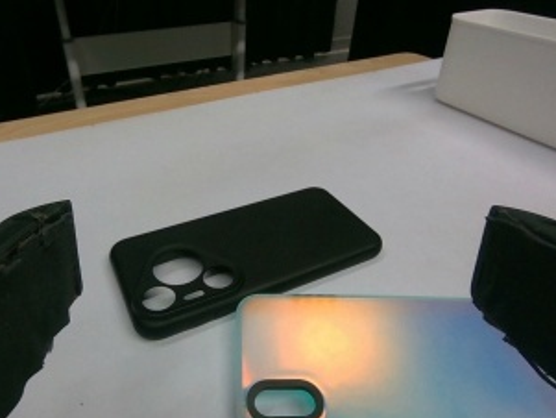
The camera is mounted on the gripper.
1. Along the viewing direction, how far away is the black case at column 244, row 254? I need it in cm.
24.5 centimeters
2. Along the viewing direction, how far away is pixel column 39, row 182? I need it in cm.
30.4 centimeters
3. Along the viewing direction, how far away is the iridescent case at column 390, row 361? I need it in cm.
19.7 centimeters
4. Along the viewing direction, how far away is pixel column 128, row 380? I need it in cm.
18.4 centimeters
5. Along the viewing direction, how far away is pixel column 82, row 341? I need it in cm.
19.7 centimeters
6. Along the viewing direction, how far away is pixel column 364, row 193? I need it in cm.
33.0 centimeters
